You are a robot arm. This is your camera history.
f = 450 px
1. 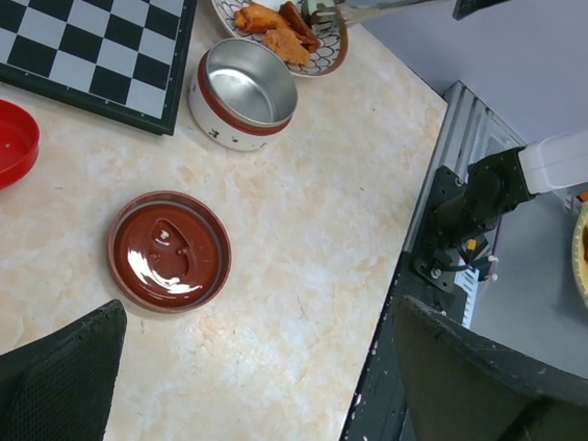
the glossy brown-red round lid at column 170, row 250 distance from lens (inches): 16.8
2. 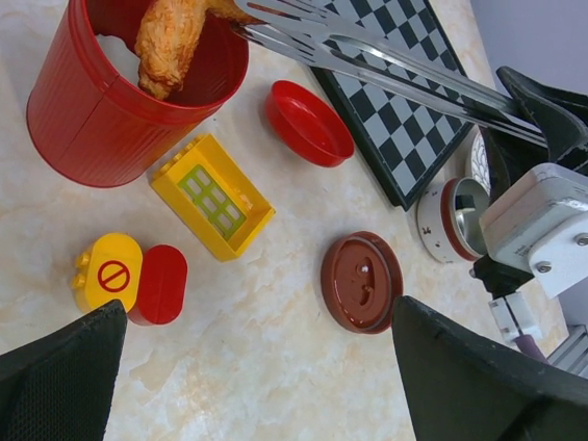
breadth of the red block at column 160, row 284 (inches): 1.4
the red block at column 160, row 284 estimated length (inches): 2.5
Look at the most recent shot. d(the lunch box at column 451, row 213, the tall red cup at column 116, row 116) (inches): 17.6
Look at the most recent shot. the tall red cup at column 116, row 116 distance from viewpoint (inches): 10.2
